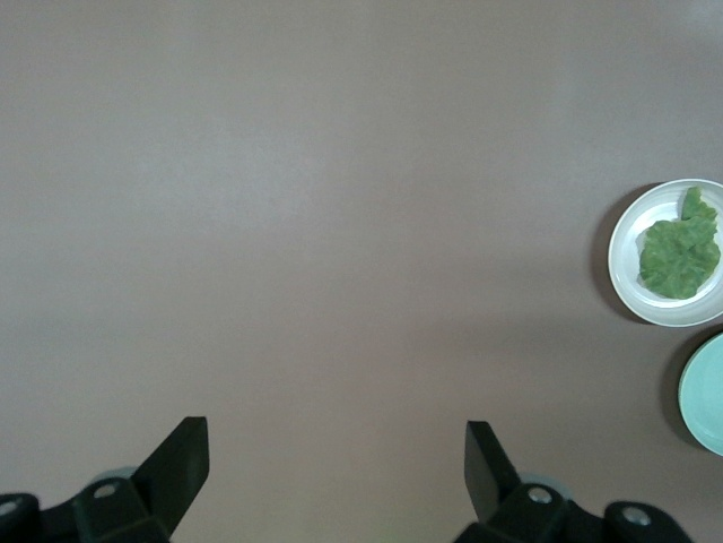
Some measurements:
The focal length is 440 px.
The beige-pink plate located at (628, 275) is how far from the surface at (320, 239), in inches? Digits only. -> 17.0
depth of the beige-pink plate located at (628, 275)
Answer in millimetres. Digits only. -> 601
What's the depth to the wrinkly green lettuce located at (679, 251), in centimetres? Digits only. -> 58.5
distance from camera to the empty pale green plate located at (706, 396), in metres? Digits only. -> 0.619
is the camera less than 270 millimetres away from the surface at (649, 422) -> No.
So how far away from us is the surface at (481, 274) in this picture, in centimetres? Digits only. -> 62.1
